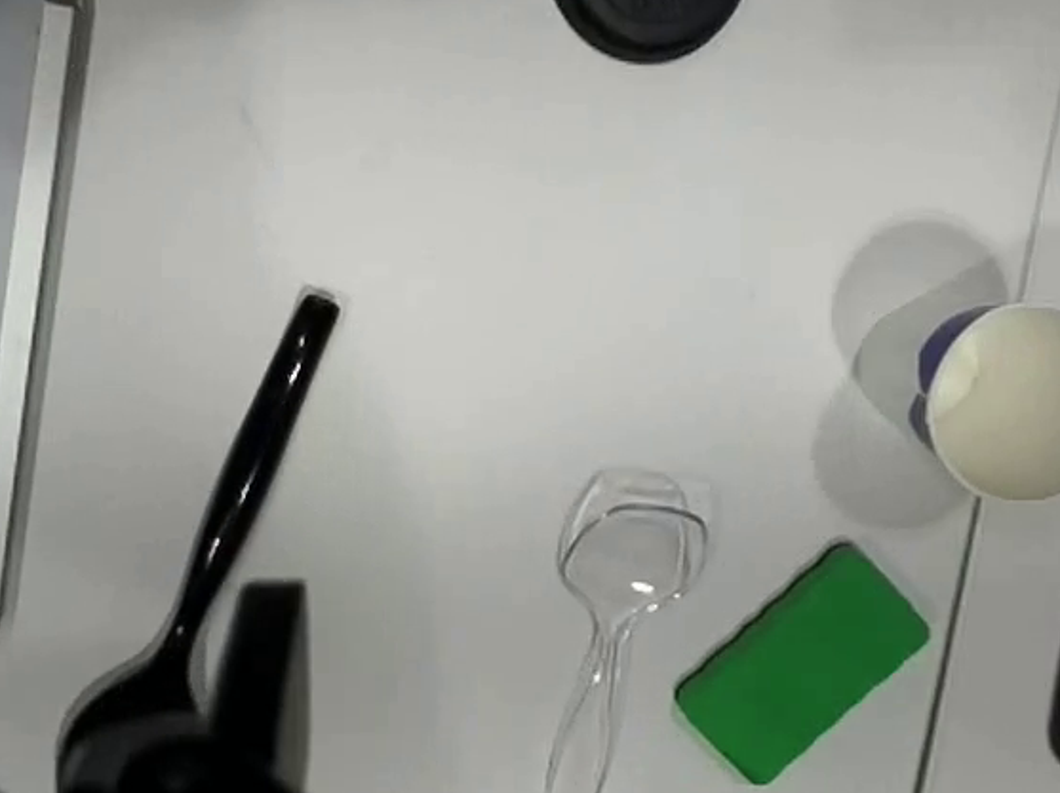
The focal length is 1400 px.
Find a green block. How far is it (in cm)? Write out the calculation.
Pixel: (824, 643)
Opposite edges: (711, 744), (890, 584)
Size in the image = √((890 - 711)² + (744 - 584)²) = 240 px
True size ≈ 10.3 cm
Distance from the camera = focal length × true size / size in the image = 1400 × 10.3 / 240 = 60.1 cm
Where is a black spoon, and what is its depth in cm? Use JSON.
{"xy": [147, 691], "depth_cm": 56.8}
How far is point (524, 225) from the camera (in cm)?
55.2
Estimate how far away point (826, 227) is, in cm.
56.4
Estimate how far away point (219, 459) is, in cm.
56.0
